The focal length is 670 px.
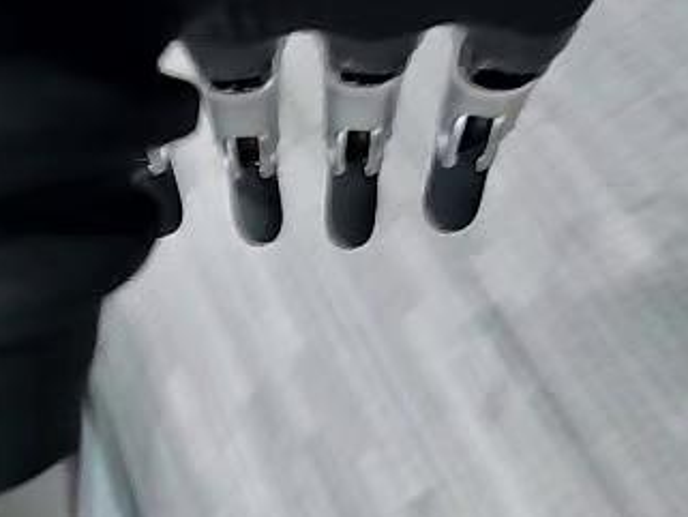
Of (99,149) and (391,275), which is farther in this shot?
(391,275)

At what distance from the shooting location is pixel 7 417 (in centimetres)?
5.9

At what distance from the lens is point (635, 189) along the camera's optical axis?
2.183 ft

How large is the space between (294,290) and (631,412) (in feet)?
1.42

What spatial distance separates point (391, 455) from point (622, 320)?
28.6 cm

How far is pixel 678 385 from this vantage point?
1.998 feet

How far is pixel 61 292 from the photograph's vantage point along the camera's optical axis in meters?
0.06

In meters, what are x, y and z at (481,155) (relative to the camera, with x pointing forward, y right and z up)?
(0.175, 0.033, 0.024)

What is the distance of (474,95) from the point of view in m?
0.15

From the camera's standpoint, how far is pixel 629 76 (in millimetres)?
692

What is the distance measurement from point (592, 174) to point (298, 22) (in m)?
0.64

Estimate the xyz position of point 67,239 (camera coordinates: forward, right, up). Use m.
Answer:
(0.060, -0.025, 0.002)

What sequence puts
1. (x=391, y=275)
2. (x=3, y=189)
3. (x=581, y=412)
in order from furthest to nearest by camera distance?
(x=391, y=275)
(x=581, y=412)
(x=3, y=189)

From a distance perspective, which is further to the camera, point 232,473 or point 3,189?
point 232,473

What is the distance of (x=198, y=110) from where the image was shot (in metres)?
0.08

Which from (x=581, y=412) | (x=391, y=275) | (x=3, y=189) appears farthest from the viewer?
(x=391, y=275)

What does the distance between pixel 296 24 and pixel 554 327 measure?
0.63 m

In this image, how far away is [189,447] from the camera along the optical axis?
3.130 ft

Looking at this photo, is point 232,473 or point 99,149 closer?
point 99,149

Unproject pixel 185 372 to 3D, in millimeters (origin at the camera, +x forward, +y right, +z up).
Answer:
(986, -237, -168)

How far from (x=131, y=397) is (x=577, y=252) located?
0.70 m

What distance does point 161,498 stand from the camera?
0.97m

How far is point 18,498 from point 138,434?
1033 millimetres
